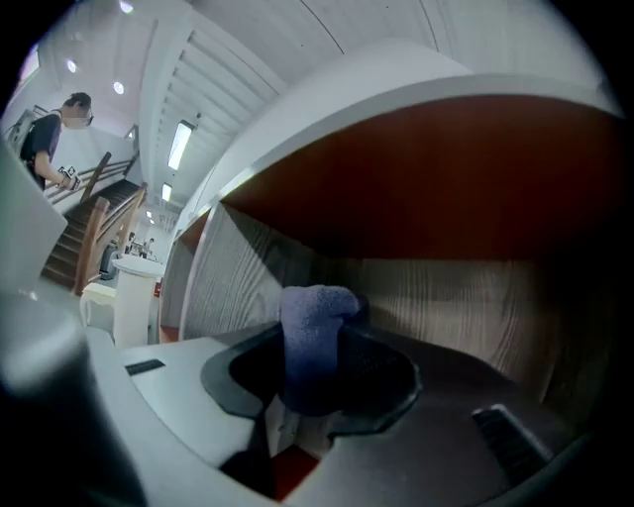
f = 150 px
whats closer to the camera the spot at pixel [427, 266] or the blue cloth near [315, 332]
blue cloth near [315, 332]

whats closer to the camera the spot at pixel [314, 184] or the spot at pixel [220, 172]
spot at pixel [314, 184]

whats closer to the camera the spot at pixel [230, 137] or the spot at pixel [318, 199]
spot at pixel [318, 199]

